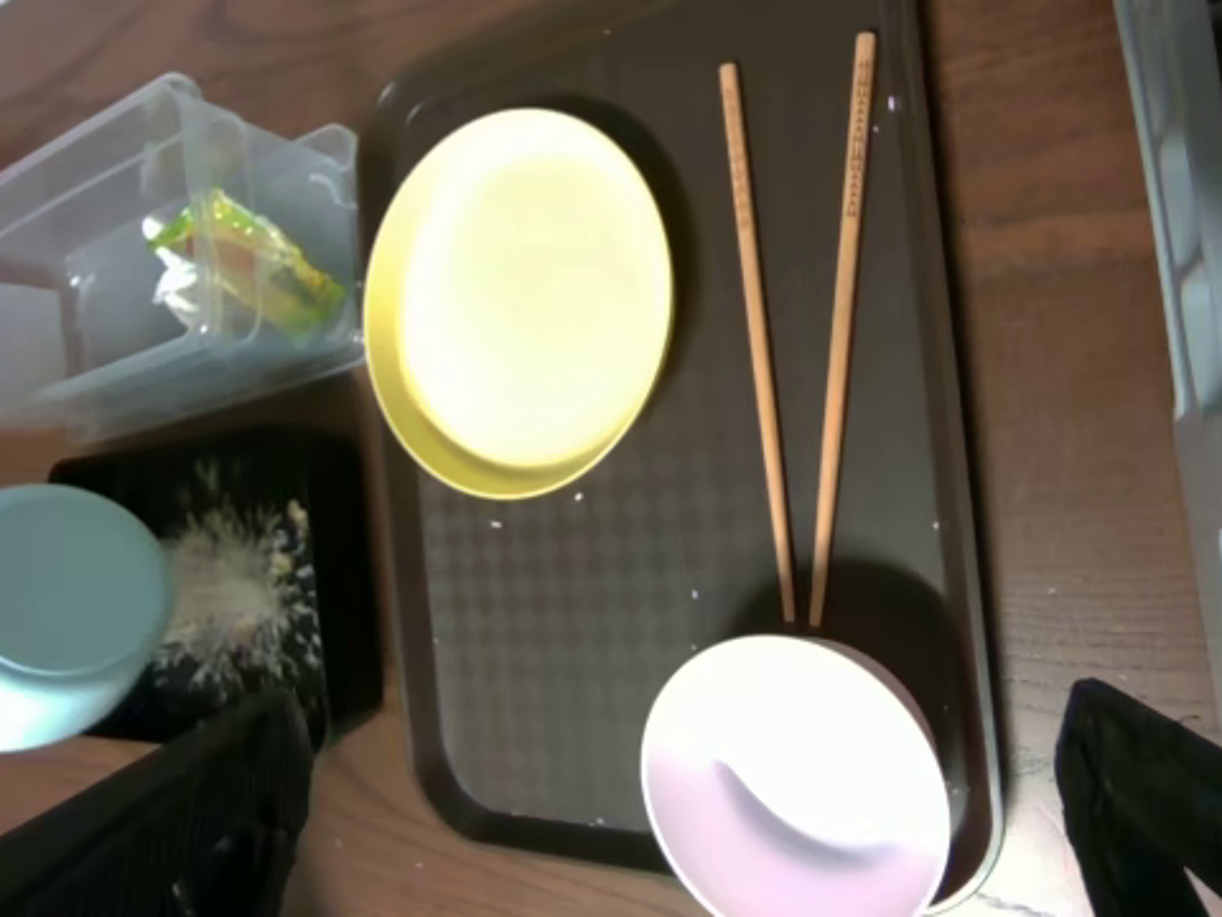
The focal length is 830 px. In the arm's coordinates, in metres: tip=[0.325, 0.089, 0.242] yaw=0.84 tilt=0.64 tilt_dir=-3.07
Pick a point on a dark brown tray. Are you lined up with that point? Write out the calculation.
Dark brown tray: at (568, 589)
Going straight down, the gripper lands at: (978, 549)
Gap right in the image ~ -0.189 m
Gap up in the image ~ -0.031 m
Image right, in the arm's axes = (cos(yaw), sin(yaw)) = (cos(0.84), sin(0.84)) = (0.667, 0.745)
Image up, in the arm's axes = (-sin(yaw), cos(yaw)) = (-0.745, 0.667)
Move = gap right * image right + gap up * image up = -0.189 * (0.667, 0.745) + (-0.031) * (-0.745, 0.667) = (-0.103, -0.161) m
Goal = tip + move = (0.325, 0.089) + (-0.103, -0.161) = (0.222, -0.072) m
Distance to move = sqrt((-0.103)**2 + (-0.161)**2) = 0.191 m
Lined up (within 0.02 m)? 0.191 >= 0.02, so no
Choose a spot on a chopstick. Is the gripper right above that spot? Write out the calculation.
Chopstick: at (729, 72)
Going straight down, the gripper lands at: (978, 549)
Gap right in the image ~ -0.100 m
Gap up in the image ~ 0.198 m
Image right, in the arm's axes = (cos(yaw), sin(yaw)) = (cos(0.84), sin(0.84)) = (0.667, 0.745)
Image up, in the arm's axes = (-sin(yaw), cos(yaw)) = (-0.745, 0.667)
Move = gap right * image right + gap up * image up = -0.100 * (0.667, 0.745) + 0.198 * (-0.745, 0.667) = (-0.214, 0.058) m
Goal = tip + move = (0.325, 0.089) + (-0.214, 0.058) = (0.111, 0.147) m
Distance to move = sqrt((-0.214)**2 + 0.058**2) = 0.222 m
Lined up (within 0.02 m)? 0.222 >= 0.02, so no
